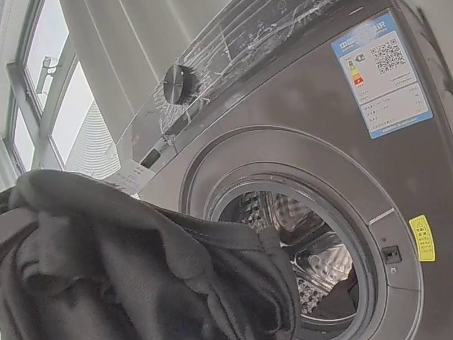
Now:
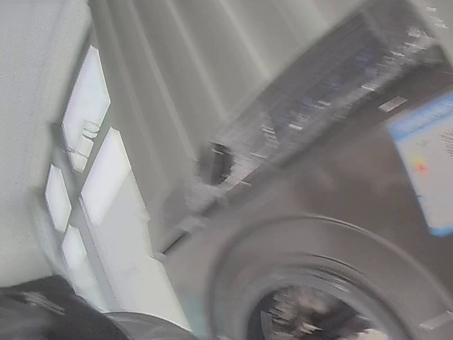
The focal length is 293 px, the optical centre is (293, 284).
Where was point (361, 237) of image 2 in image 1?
[310, 143]
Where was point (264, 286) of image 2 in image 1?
[231, 193]
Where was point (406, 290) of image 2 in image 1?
[350, 189]
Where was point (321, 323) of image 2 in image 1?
[291, 240]
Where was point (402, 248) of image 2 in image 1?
[345, 151]
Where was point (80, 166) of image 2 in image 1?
[42, 104]
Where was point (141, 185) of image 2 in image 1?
[106, 116]
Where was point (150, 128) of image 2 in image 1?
[115, 58]
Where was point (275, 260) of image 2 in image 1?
[238, 170]
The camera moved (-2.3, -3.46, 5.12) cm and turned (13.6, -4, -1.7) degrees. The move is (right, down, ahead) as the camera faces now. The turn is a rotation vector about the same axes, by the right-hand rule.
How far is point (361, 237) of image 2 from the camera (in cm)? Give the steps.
Same point in image 1: (310, 143)
Lens distortion: too large to triangulate
Estimated depth ≈ 29.5 cm
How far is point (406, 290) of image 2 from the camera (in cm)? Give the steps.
Same point in image 1: (350, 189)
Lens distortion: too large to triangulate
Estimated depth ≈ 28.6 cm
